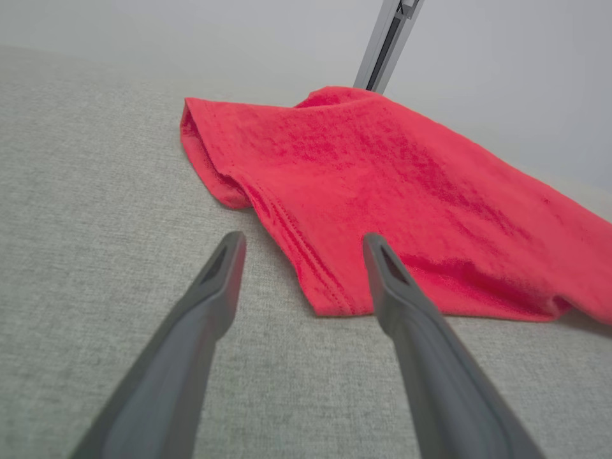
Q: Given the spot at pixel <251, 278> and the spot at pixel <176, 160>, return the one closer to the camera. Reply in plain English.
A: The spot at pixel <251, 278> is closer.
Q: Distance from camera: which is greater, the spot at pixel <542, 123> or the spot at pixel <158, 110>? Reply in plain English.
A: I'd go with the spot at pixel <542, 123>.
Q: Is the spot at pixel <51, 69> more than 13 cm from where the picture was taken? (Y/N)
A: Y.
Q: closer one? the spot at pixel <527, 239> / the spot at pixel <488, 336>
Reply in plain English.
A: The spot at pixel <488, 336>, it seems.
Q: Could you work out the distance between the spot at pixel <488, 336> and the spot at pixel <527, 239>, in centimetres? Reply in plain English.
A: I'd say 7.8 cm.
